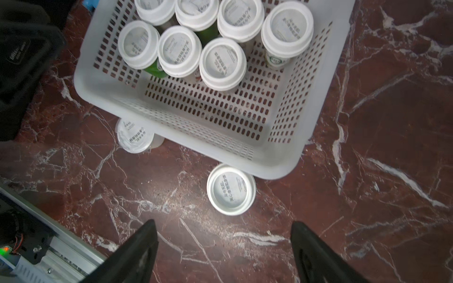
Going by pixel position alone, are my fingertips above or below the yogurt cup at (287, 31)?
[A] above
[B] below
B
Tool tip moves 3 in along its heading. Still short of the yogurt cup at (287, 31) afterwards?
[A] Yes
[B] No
A
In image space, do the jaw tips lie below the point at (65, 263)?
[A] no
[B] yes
A
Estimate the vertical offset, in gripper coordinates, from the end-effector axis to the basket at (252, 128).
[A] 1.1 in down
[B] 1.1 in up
A
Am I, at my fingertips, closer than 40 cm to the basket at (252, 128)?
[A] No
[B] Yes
B
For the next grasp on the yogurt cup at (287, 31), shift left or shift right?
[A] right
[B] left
A
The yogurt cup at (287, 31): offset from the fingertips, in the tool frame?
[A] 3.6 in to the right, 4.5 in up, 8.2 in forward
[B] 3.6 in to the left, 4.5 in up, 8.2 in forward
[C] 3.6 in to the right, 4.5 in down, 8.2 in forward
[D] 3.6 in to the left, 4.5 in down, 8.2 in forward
A
